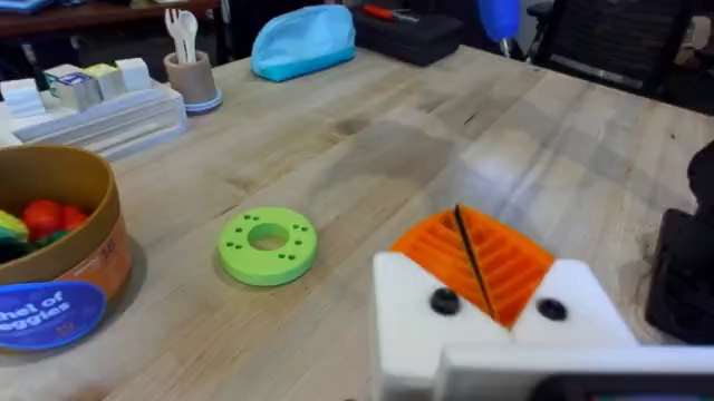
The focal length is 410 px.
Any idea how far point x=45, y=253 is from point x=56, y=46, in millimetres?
About 1335mm.
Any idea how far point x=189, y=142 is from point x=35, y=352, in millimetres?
About 296mm.
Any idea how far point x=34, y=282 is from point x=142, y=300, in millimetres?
About 96mm.
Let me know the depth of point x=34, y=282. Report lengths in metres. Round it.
About 0.24m.
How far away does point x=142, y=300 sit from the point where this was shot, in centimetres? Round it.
About 33cm.
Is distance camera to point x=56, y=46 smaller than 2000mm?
Yes.
